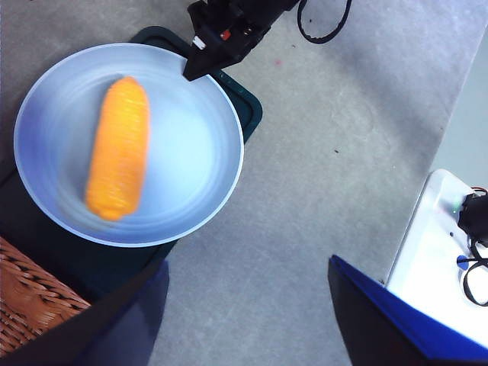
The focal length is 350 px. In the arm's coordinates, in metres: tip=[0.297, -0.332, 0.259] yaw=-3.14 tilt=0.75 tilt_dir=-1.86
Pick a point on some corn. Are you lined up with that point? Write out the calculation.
Corn: pixel (117, 169)
Spot straight below the gripper: (187, 295)
Error right in the picture ≈ -0.072 m
Error up in the picture ≈ 0.100 m
Picture right, in the arm's axes = (cos(yaw), sin(yaw)) = (cos(-3.14), sin(-3.14)) = (-1.000, -0.002)
Picture up, in the arm's axes = (-sin(yaw), cos(yaw)) = (0.002, -1.000)
Move = error right · picture right + error up · picture up = -0.072 · (-1.000, -0.002) + 0.100 · (0.002, -1.000) = (0.072, -0.100) m
Target = tip + move = (0.297, -0.332) + (0.072, -0.100) = (0.369, -0.432) m
Length of the move = √(0.072² + (-0.100)²) = 0.123 m
Lined up (within 0.02 m)? 0.123 ≥ 0.02, so no
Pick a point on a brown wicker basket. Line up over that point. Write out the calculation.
Brown wicker basket: pixel (36, 301)
Spot straight below the gripper: (187, 295)
Error right in the picture ≈ -0.117 m
Error up in the picture ≈ -0.008 m
Picture right, in the arm's axes = (cos(yaw), sin(yaw)) = (cos(-3.14), sin(-3.14)) = (-1.000, -0.002)
Picture up, in the arm's axes = (-sin(yaw), cos(yaw)) = (0.002, -1.000)
Move = error right · picture right + error up · picture up = -0.117 · (-1.000, -0.002) + (-0.008) · (0.002, -1.000) = (0.117, 0.008) m
Target = tip + move = (0.297, -0.332) + (0.117, 0.008) = (0.414, -0.324) m
Length of the move = √(0.117² + 0.008²) = 0.117 m
Already lined up (within 0.02 m)? 0.117 ≥ 0.02, so no
